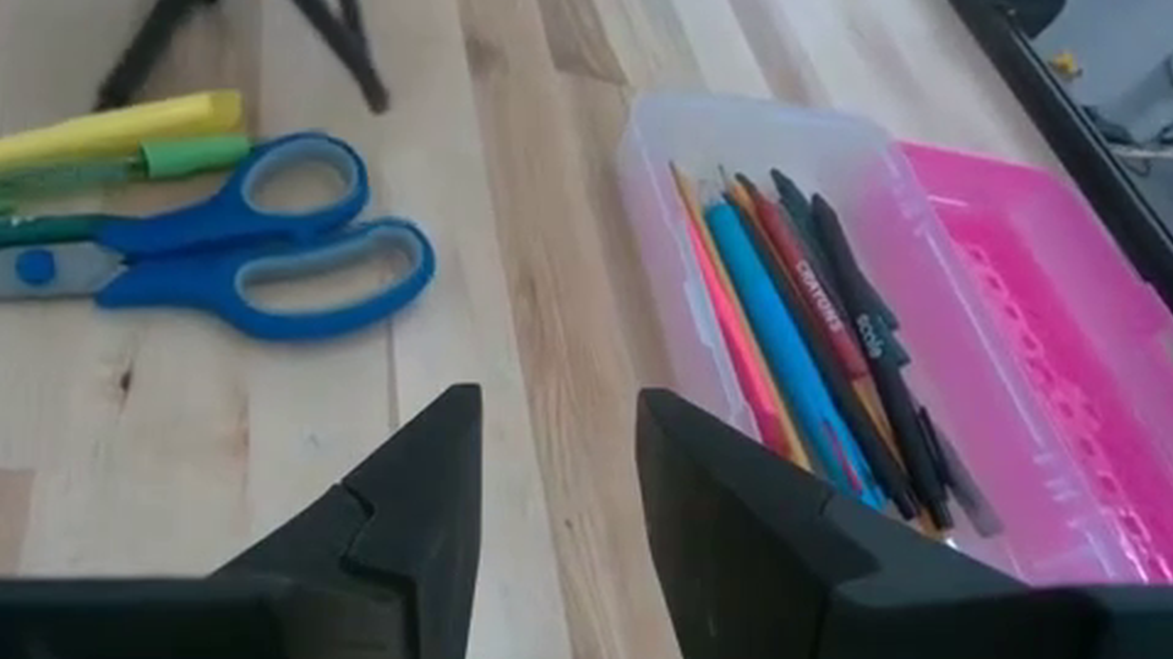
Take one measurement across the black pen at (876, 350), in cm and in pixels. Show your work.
Actual span ≈ 14.3 cm
Opposite edges: (817, 197), (946, 528)
Apparent span = sqrt((946 - 817)^2 + (528 - 197)^2) = 355 px
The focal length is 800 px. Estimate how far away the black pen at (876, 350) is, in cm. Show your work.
Distance from the camera = focal length * actual span / apparent span = 800 * 14.3 / 355 = 32.2 cm
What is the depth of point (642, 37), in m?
0.407
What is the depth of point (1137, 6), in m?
3.340
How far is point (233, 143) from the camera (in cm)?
26.7
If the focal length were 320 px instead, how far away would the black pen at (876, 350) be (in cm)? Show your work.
Distance from the camera = focal length * actual span / apparent span = 320 * 14.3 / 355 = 12.9 cm
